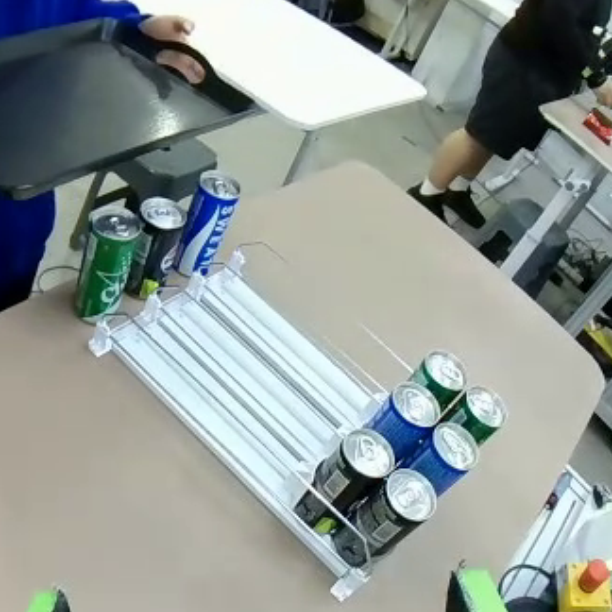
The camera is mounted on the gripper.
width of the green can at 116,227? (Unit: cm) 4.9 cm
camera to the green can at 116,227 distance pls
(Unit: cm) 67.0 cm
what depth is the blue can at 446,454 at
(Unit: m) 0.609 m
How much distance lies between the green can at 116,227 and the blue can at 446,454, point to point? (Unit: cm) 39.0 cm
